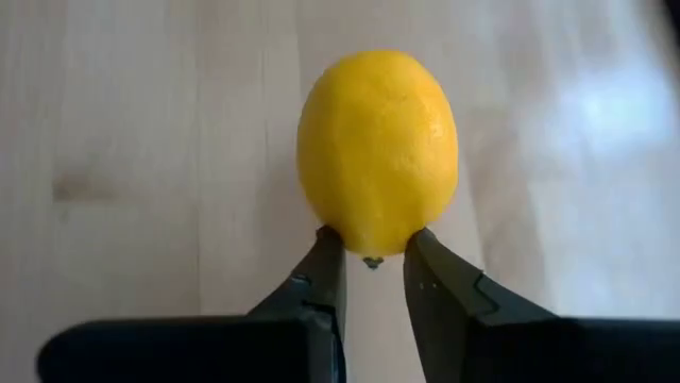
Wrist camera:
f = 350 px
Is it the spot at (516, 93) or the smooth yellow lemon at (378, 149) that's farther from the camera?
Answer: The spot at (516, 93).
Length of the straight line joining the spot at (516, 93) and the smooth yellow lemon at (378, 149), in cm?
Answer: 18.1 centimetres.
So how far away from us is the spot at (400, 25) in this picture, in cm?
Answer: 20.4 centimetres.
